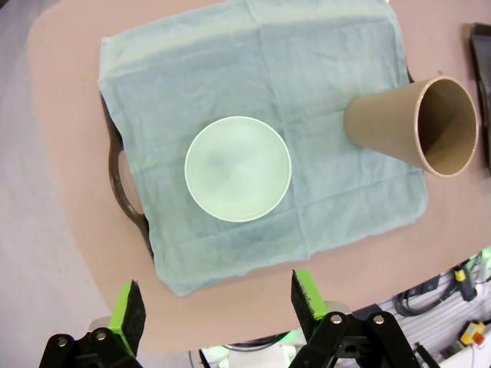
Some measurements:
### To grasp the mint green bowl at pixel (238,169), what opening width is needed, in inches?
About 4.5 inches

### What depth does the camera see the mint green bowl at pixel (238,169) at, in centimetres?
About 34.0 centimetres

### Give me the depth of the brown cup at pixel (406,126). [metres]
About 0.189 metres

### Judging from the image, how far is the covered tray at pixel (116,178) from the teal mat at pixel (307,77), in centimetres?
About 26.5 centimetres

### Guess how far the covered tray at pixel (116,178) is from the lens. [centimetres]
About 31.7 centimetres

